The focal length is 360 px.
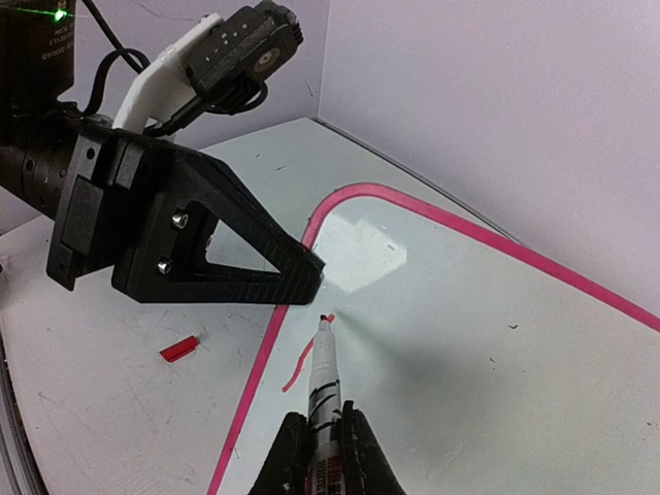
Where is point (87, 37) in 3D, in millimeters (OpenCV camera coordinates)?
(-362, -324, 394)

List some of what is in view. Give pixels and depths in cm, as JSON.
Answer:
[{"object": "whiteboard", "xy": [464, 340], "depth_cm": 13.7}, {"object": "marker", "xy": [324, 376], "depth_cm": 10.3}]

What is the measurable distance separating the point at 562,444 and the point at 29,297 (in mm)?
555

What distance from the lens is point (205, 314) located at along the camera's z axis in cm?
38.4

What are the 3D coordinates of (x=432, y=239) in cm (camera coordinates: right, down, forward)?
(4.4, -0.3, 13.9)

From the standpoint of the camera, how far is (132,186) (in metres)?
0.112

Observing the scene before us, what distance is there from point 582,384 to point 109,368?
1.307ft

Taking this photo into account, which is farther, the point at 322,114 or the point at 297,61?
the point at 322,114

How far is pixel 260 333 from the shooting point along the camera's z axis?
37.4cm

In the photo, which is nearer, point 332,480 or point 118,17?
point 332,480

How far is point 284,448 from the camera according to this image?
2.98 inches

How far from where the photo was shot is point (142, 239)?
0.429 ft

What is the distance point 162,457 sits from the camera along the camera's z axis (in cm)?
26.2

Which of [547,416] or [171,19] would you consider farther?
[171,19]

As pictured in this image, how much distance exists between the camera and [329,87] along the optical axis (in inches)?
30.73

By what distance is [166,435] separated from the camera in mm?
277

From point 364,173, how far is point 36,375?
593 millimetres

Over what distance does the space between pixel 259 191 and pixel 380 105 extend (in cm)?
32.9
